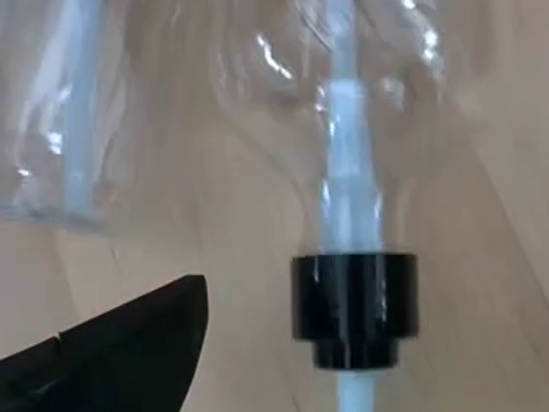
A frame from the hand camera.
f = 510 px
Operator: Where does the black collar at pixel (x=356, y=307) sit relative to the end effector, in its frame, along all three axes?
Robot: Left 0.8 centimetres / down 0.6 centimetres / forward 0.9 centimetres
